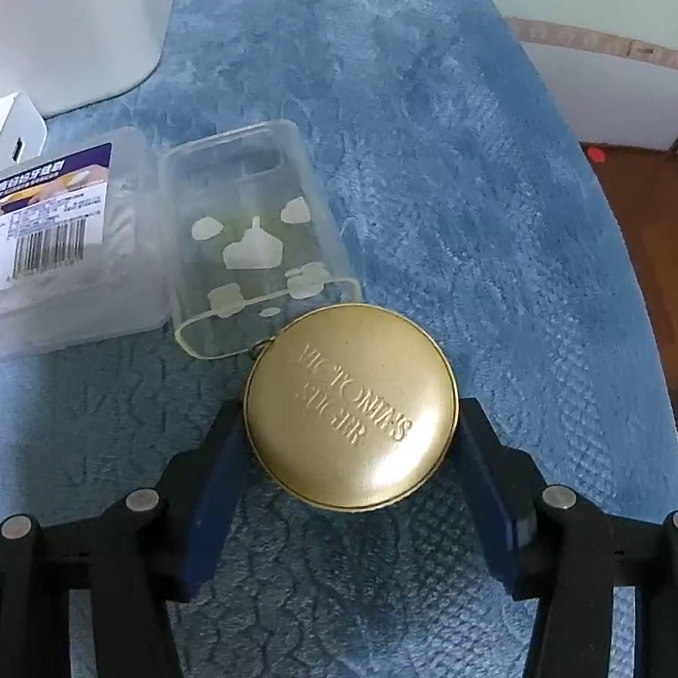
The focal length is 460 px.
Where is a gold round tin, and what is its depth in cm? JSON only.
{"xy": [351, 395], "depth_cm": 10.3}
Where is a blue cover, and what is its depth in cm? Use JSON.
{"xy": [327, 12], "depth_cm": 19.7}
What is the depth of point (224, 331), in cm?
12.8
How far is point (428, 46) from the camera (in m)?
0.18
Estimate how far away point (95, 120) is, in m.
0.17
